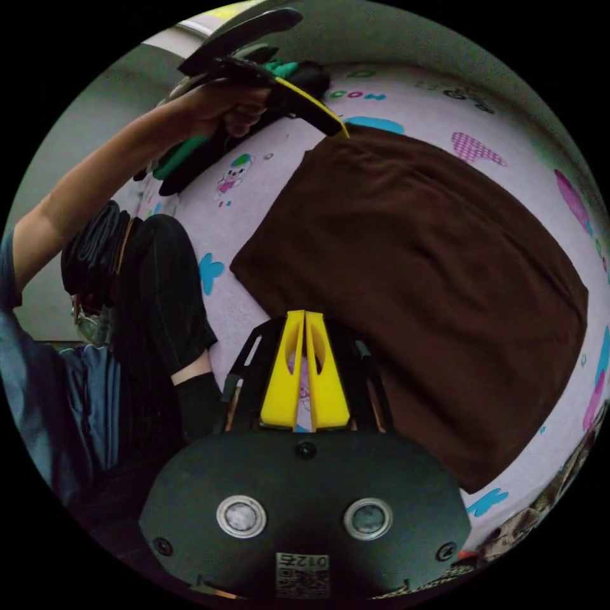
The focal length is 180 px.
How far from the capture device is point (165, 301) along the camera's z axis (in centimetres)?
24.1

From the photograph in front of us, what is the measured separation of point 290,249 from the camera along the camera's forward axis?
0.24 m

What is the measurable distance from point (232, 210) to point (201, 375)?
1.079 ft

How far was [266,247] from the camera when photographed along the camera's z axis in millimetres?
256

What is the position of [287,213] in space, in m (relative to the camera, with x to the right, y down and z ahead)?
(-0.028, -0.147, 0.246)

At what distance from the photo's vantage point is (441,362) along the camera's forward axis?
6.05 inches

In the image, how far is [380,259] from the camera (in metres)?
0.19

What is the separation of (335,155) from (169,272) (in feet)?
1.12

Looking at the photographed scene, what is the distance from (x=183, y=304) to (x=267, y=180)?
0.921 feet

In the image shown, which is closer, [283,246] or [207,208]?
[283,246]

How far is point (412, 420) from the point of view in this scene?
0.16m

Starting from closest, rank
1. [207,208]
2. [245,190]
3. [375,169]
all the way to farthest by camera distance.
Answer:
[375,169], [245,190], [207,208]

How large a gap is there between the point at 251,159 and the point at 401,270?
41.7 centimetres

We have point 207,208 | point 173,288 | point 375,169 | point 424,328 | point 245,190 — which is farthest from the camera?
point 207,208

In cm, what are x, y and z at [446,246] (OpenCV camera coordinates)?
(16.5, -7.5, 16.2)

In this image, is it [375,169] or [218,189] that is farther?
[218,189]

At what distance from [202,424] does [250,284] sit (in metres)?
0.24

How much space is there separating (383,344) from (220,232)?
36.3 centimetres

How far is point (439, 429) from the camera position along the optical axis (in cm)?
14.4

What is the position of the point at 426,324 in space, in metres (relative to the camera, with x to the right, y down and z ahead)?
(0.130, 0.015, 0.166)

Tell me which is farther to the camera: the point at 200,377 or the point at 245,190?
the point at 245,190

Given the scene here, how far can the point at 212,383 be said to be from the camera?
0.898ft

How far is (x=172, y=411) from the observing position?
21.6cm
